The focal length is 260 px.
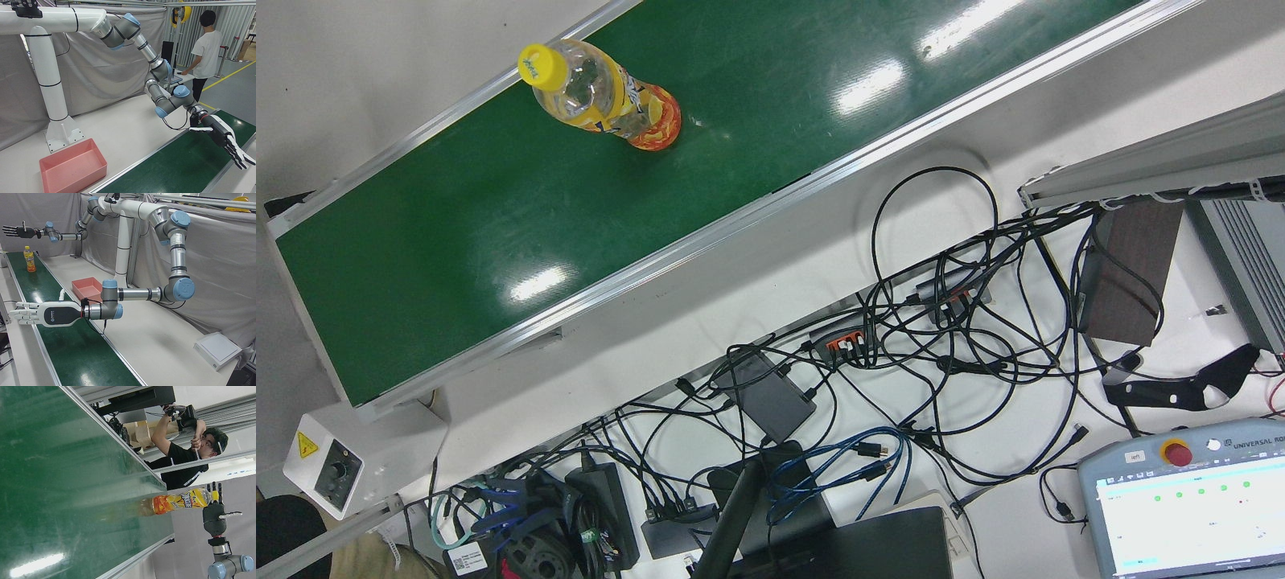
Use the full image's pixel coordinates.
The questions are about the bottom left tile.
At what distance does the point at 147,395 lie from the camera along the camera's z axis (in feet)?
3.79

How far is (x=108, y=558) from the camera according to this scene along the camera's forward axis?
1.262ft

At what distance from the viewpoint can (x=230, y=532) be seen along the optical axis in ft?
5.09

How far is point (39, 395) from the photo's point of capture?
0.942ft

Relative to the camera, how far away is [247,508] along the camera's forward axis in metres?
1.54

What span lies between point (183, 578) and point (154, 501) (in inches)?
34.74

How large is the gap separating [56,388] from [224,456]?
147.6 centimetres

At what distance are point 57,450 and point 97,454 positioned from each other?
0.446 feet

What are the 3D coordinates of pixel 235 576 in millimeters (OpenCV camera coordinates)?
(649, 560, 1507)

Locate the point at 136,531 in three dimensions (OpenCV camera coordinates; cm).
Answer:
(1.9, 11.3, 59.1)

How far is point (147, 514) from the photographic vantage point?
760 millimetres

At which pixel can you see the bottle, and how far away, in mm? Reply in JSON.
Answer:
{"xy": [179, 503], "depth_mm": 956}

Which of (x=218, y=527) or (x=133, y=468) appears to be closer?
(x=133, y=468)

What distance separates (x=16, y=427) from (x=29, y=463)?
1.31 inches

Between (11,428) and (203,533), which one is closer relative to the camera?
(11,428)

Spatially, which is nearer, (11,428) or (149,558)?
(11,428)

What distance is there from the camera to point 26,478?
232 mm

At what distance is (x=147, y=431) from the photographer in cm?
190.7
